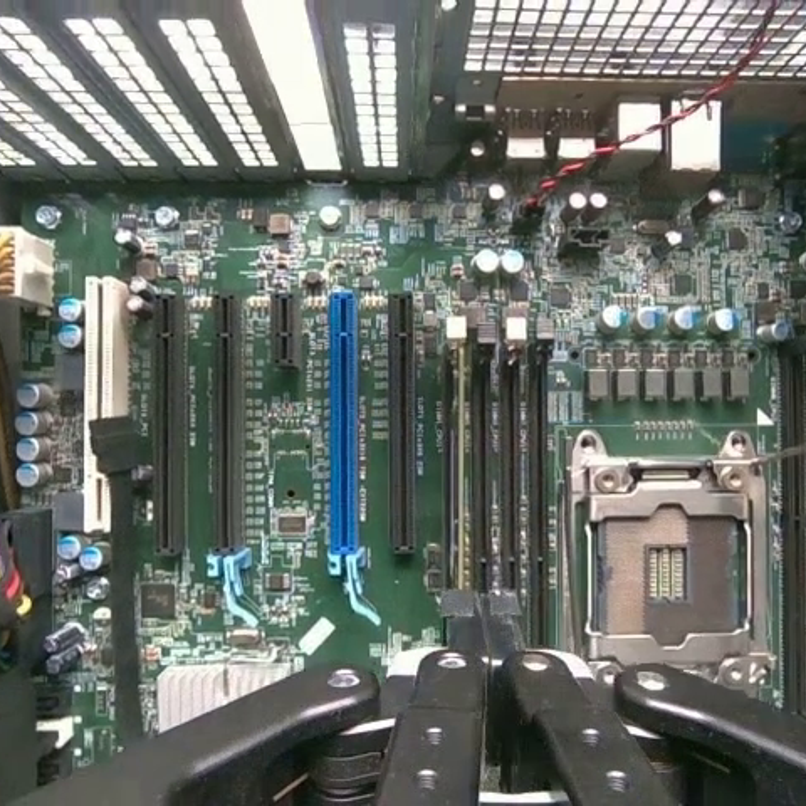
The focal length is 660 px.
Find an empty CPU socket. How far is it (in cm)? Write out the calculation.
Position in the image: (669, 563)
Edge pixels: (584, 552), (765, 548)
Apparent size = √((765 - 584)² + (552 - 548)²) = 181 px
True size ≈ 6.8 cm
Depth = focal length × true size / apparent size = 660 × 6.8 / 181 = 24.8 cm
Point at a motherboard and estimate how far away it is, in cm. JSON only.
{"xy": [284, 252], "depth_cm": 23.7}
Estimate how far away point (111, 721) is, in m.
0.232
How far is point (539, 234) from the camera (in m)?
0.241
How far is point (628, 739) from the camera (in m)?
0.084
